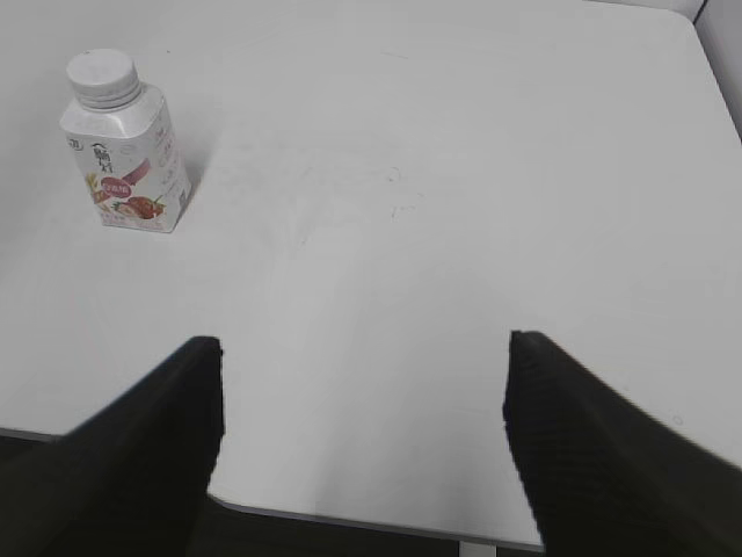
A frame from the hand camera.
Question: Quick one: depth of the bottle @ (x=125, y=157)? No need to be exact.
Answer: 15 in.

